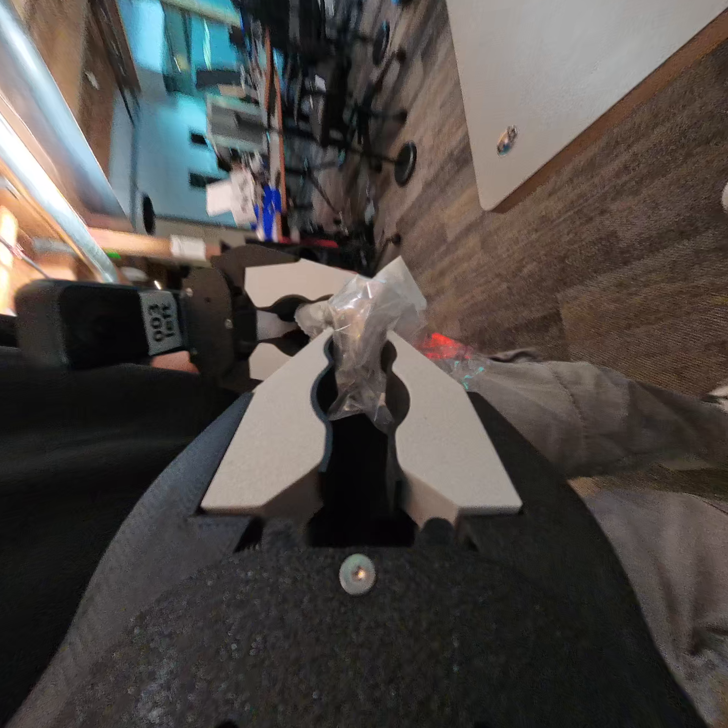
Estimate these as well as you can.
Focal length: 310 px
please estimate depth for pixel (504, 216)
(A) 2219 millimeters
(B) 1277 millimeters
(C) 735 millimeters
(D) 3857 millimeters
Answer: (B) 1277 millimeters
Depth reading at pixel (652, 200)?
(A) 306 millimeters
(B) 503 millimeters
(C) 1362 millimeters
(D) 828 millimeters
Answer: (D) 828 millimeters
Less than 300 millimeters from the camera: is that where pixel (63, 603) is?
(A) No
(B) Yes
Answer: (B) Yes
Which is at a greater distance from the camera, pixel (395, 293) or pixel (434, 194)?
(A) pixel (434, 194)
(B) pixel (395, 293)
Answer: (A) pixel (434, 194)
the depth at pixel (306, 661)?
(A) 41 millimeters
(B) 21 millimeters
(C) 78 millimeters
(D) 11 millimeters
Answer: (A) 41 millimeters
